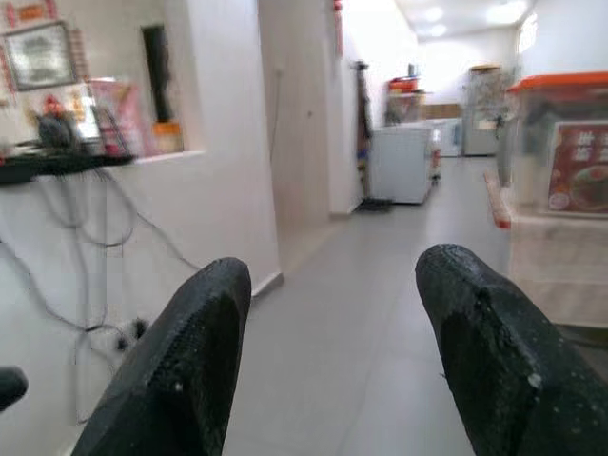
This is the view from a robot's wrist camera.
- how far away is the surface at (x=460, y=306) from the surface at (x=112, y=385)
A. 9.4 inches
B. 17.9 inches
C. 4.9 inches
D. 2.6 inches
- D
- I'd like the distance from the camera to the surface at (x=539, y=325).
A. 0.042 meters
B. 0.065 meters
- B
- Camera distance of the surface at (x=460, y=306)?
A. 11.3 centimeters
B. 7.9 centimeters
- B
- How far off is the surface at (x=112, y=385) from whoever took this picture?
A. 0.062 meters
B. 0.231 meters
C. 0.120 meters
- A
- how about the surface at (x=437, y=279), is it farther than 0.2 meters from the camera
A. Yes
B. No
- B
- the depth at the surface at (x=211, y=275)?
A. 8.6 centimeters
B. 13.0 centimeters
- A
